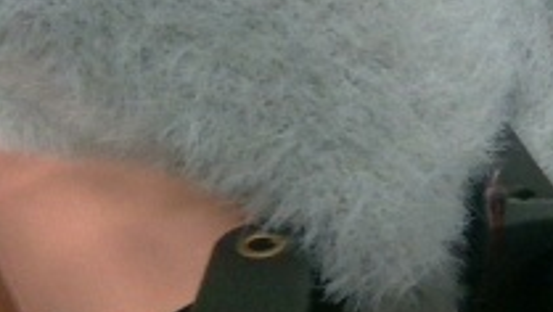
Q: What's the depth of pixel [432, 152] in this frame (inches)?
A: About 3.1 in
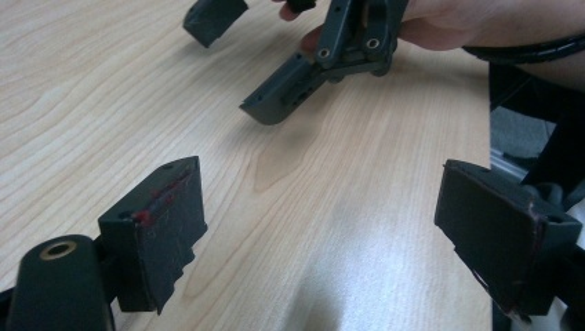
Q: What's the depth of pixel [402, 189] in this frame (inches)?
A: About 6.9 in
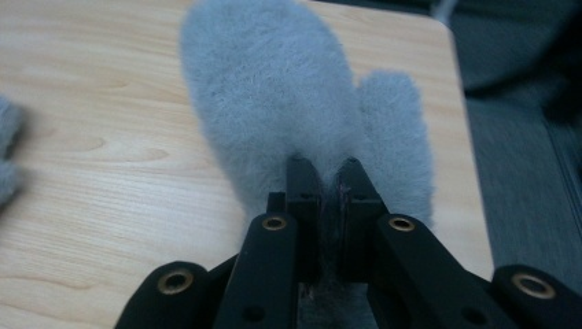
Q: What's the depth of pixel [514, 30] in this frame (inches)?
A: About 57.2 in
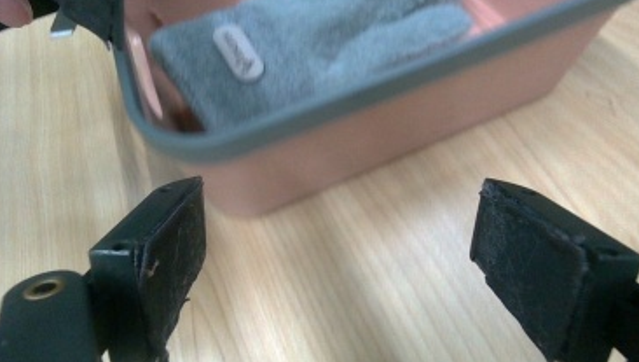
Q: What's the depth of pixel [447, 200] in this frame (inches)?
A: About 8.9 in
